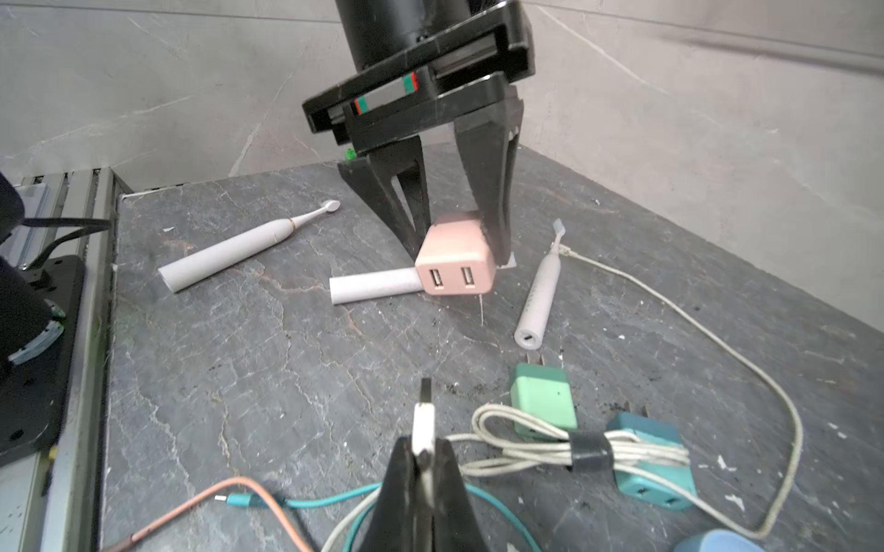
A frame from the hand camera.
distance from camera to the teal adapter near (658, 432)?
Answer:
Maybe 21.7 cm.
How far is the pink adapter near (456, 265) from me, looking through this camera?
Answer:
Estimated at 15.8 cm.
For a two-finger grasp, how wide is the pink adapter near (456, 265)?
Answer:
About 3.9 cm across.
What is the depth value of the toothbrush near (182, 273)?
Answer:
Around 29.6 cm.
